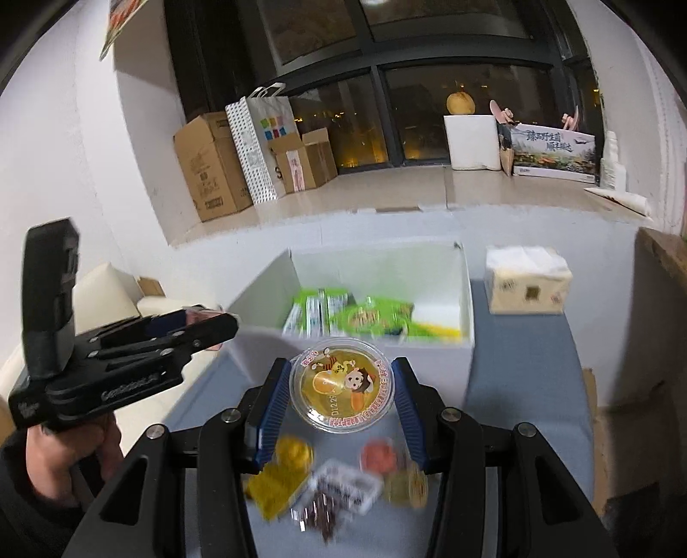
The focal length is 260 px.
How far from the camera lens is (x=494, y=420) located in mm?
227

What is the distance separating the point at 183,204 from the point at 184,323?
0.889 metres

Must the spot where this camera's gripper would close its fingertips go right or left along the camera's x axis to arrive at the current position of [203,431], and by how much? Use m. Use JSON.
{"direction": "left", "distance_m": 0.041}

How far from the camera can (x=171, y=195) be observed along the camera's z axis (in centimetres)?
79.4

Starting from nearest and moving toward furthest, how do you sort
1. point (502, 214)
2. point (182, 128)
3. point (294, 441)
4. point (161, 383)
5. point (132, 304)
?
point (161, 383)
point (294, 441)
point (502, 214)
point (182, 128)
point (132, 304)

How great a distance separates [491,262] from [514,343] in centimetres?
11.8

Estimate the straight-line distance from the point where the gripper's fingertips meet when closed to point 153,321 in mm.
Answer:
159

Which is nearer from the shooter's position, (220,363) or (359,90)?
(220,363)

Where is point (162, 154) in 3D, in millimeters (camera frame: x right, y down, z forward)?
(-652, -530, 715)

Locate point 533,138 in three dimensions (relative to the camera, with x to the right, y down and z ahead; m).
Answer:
(0.532, -0.434, 0.476)

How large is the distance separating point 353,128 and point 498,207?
0.737m

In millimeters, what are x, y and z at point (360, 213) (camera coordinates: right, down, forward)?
(44, -167, 510)

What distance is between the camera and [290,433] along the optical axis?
28.1 cm

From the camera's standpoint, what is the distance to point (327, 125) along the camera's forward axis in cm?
91.1

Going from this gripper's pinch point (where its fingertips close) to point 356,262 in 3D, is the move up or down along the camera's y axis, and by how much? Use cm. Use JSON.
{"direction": "up", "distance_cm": 9.0}

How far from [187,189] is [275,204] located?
1.388 ft

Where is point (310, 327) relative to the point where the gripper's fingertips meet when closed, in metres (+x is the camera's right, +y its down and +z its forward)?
(-0.042, 0.007, 0.252)

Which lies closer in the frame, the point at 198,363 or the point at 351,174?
the point at 198,363

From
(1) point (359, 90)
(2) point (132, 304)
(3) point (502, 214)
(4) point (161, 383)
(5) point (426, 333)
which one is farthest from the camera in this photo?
(2) point (132, 304)

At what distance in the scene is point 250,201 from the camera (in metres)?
0.881

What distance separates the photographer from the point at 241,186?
83.5 centimetres

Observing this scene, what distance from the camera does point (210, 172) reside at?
77.9 centimetres

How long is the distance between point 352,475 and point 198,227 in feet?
3.147

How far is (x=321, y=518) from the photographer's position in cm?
18.1

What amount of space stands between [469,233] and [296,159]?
24.62 inches

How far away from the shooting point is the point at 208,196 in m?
0.846

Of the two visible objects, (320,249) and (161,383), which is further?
(320,249)
